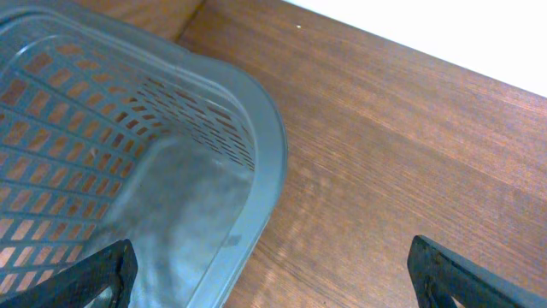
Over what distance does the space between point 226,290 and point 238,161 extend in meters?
0.273

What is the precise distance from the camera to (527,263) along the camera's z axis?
364 mm

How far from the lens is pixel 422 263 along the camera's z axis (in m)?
0.086

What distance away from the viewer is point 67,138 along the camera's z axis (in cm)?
33.2

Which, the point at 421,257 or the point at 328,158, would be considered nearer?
the point at 421,257

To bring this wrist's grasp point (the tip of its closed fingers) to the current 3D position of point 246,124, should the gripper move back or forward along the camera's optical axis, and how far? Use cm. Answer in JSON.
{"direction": "forward", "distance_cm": 7.5}

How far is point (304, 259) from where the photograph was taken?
40.9 centimetres

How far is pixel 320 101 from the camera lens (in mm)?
470

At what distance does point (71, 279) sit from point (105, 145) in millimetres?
364

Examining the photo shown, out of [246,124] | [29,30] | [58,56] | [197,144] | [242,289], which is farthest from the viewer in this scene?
[197,144]

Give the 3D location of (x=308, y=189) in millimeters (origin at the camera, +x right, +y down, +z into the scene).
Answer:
(53, 54, 435)

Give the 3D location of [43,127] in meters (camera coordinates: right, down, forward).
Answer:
(-0.250, -0.029, 0.296)

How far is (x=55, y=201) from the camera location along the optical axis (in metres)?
0.352

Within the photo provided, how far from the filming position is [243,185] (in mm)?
421

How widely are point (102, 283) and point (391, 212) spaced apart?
15.71 inches

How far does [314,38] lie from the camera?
1.654 ft

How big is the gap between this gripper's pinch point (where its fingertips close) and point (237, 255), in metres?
0.060

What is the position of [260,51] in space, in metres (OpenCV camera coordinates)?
(-0.027, -0.191, 0.515)

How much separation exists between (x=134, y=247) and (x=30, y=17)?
32.7 centimetres

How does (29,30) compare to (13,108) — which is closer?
(29,30)

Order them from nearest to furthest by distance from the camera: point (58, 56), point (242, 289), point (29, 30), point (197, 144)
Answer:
point (29, 30), point (58, 56), point (242, 289), point (197, 144)

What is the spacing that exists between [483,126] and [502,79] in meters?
0.083

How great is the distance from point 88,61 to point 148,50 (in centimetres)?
15.4

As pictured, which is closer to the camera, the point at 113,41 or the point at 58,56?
the point at 113,41

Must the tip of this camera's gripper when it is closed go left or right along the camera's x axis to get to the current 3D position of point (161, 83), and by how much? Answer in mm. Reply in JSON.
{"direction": "left", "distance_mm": 95}

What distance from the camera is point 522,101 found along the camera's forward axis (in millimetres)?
417

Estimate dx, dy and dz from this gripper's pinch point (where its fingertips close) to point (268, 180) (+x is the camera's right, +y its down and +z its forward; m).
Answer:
(-0.002, -0.020, 0.061)
